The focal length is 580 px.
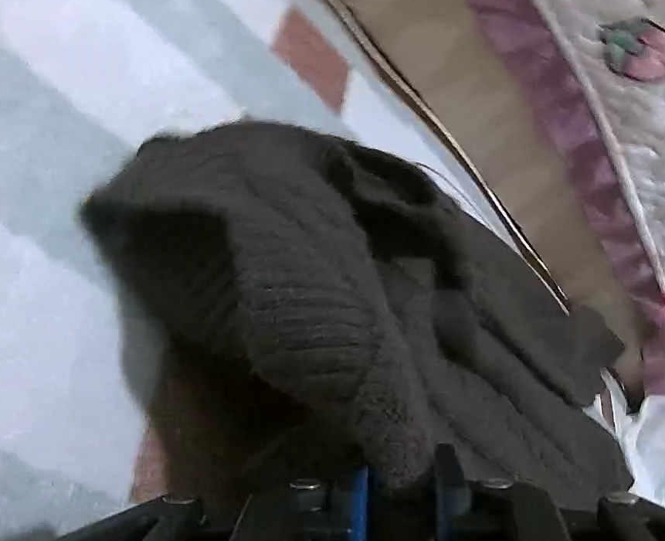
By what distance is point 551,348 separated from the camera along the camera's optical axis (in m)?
0.471

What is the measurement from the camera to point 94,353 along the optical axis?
180 mm

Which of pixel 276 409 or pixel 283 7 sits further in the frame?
pixel 283 7

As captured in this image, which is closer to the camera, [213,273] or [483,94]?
[213,273]

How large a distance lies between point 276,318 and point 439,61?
394mm

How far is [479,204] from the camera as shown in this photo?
1.768 feet

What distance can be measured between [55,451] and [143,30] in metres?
0.192

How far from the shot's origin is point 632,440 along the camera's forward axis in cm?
76.6

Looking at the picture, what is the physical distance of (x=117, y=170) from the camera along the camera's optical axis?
21.3cm

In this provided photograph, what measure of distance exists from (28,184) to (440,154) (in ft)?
1.266

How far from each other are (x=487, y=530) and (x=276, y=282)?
0.084m

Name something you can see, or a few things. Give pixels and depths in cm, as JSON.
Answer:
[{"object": "purple frill", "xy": [585, 146], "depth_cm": 50.4}, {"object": "dark brown knitted sweater", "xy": [329, 310], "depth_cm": 14.7}]

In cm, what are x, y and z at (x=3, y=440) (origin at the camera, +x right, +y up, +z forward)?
(-9.8, -4.7, 14.4)

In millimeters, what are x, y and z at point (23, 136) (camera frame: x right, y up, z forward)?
(-111, 50, 182)

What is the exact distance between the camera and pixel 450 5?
428mm

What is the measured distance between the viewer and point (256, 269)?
15.0cm

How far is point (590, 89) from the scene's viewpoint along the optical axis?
1.503 ft

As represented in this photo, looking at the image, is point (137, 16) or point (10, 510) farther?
point (137, 16)
